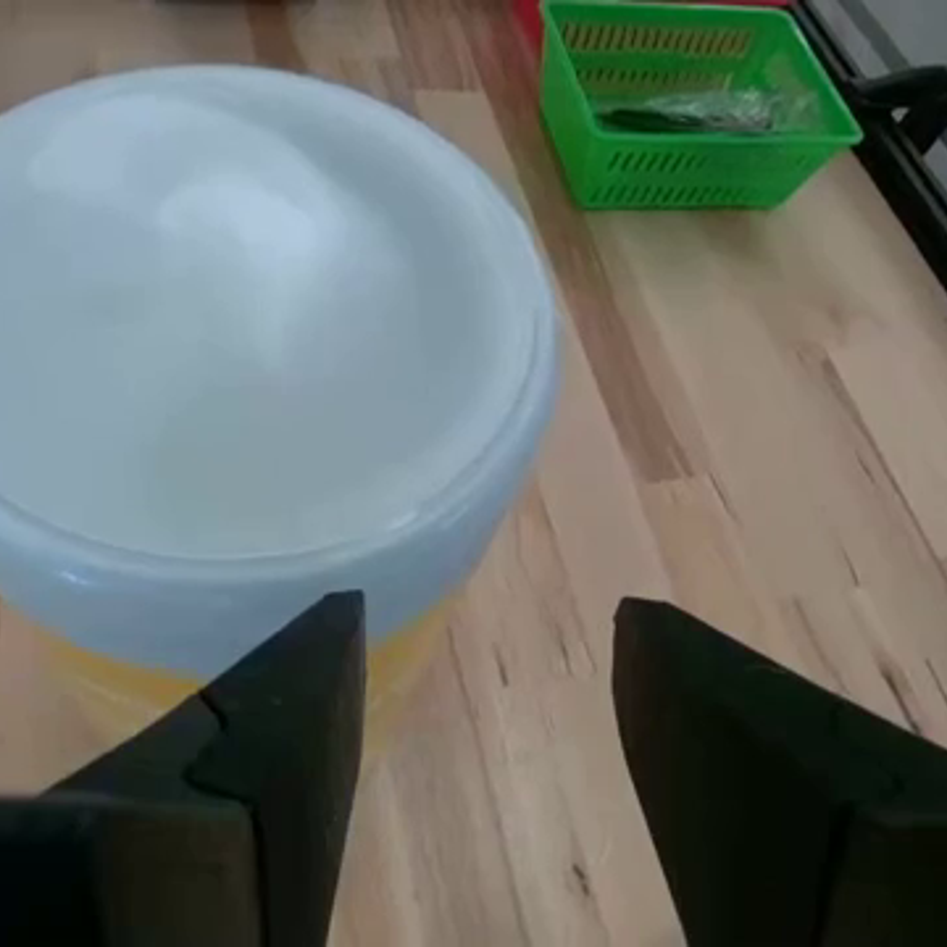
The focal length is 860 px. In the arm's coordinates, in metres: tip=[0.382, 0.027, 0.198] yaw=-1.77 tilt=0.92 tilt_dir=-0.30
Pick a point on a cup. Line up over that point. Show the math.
Cup: at (211, 359)
Going straight down, the gripper lands at: (356, 860)
Error right in the image ≈ -0.040 m
Error up in the image ≈ 0.039 m
Image right, in the arm's axes = (cos(yaw), sin(yaw)) = (cos(-1.77), sin(-1.77)) = (-0.198, -0.980)
Image up, in the arm's axes = (-sin(yaw), cos(yaw)) = (0.980, -0.198)
Move = error right * image right + error up * image up = -0.040 * (-0.198, -0.980) + 0.039 * (0.980, -0.198) = (0.046, 0.031) m
New position = tip + move = (0.382, 0.027) + (0.046, 0.031) = (0.428, 0.058) m
Length of the move = sqrt(0.046^2 + 0.031^2) = 0.055 m
Lined up before the move (within 0.02 m)? 0.055 >= 0.02, so no
